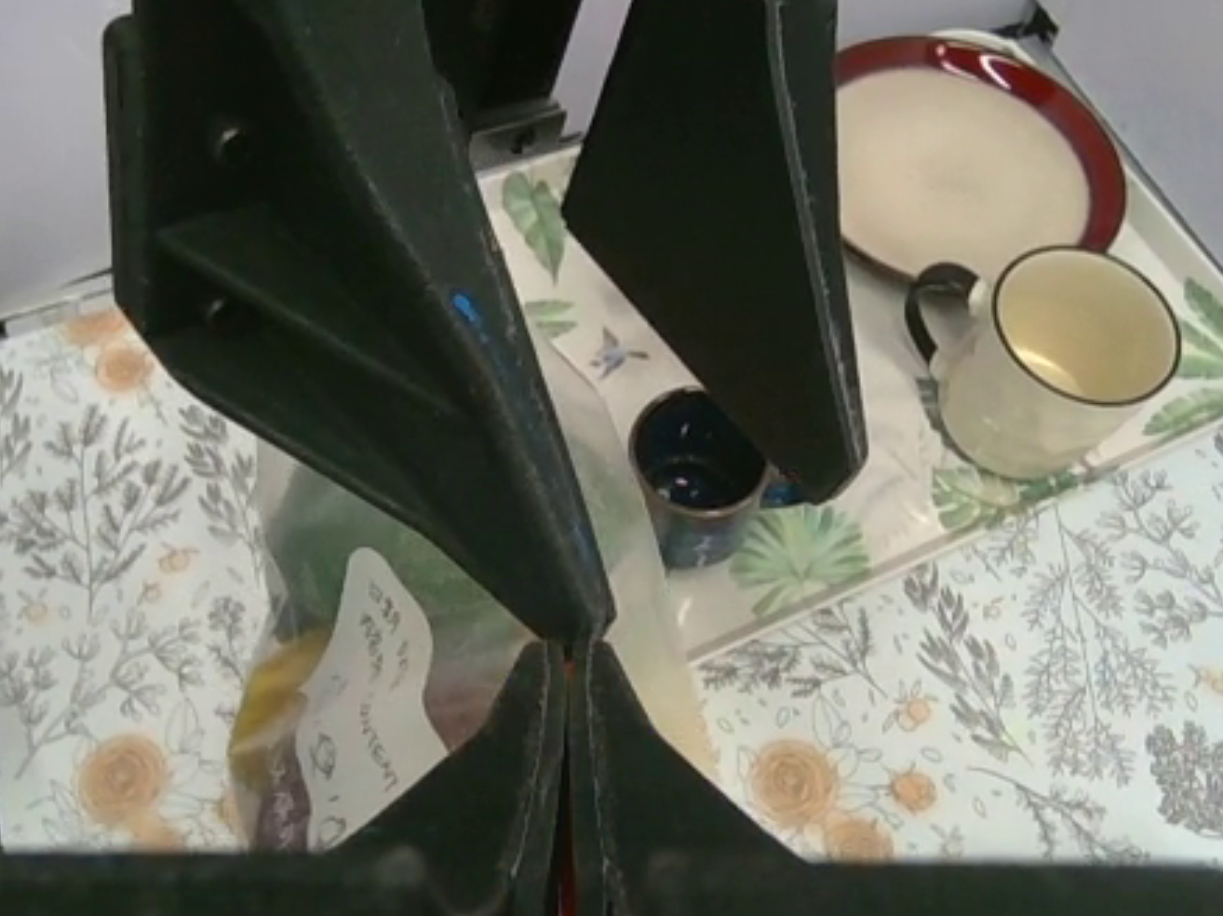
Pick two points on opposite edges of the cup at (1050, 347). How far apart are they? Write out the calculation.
Real span ~ 9.5 cm
Edges: (1019, 260), (1087, 449)
Span in pixels = sqrt((1087 - 1019)**2 + (449 - 260)**2) = 201 px
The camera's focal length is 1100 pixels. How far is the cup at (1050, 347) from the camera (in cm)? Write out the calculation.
Distance from the camera = focal length * real span / span in pixels = 1100 * 9.5 / 201 = 52.0 cm
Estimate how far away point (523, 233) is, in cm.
62.2
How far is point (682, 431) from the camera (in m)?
0.498
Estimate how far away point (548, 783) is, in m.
0.094
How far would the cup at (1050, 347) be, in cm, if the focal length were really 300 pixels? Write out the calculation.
Distance from the camera = focal length * real span / span in pixels = 300 * 9.5 / 201 = 14.2 cm
